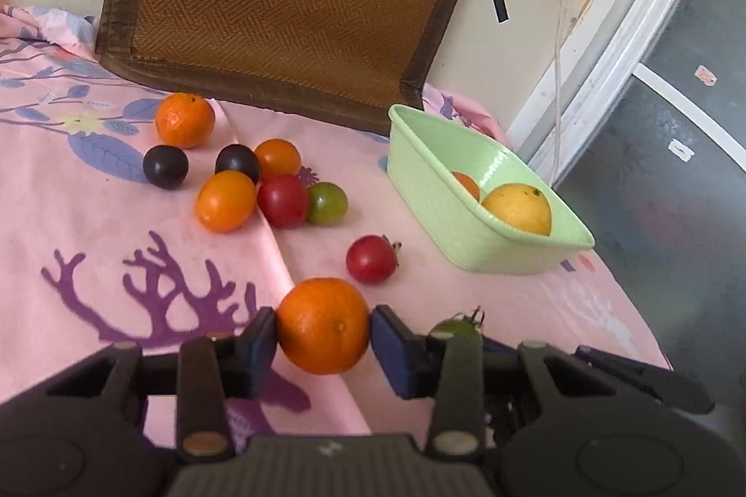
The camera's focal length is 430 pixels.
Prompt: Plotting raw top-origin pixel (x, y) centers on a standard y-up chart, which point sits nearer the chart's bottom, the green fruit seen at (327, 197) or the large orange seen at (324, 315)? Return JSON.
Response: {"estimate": "the green fruit"}

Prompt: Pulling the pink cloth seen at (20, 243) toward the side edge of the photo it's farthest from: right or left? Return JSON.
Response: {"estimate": "right"}

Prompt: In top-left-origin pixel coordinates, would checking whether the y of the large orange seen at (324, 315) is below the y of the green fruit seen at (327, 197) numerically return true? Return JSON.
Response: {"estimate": "no"}

